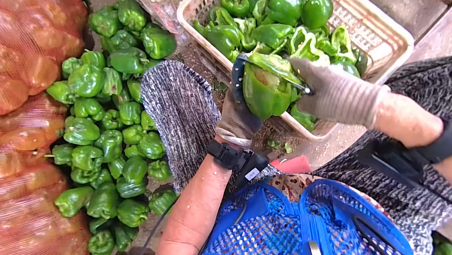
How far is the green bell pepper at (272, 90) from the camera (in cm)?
28.7
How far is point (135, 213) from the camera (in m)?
0.702
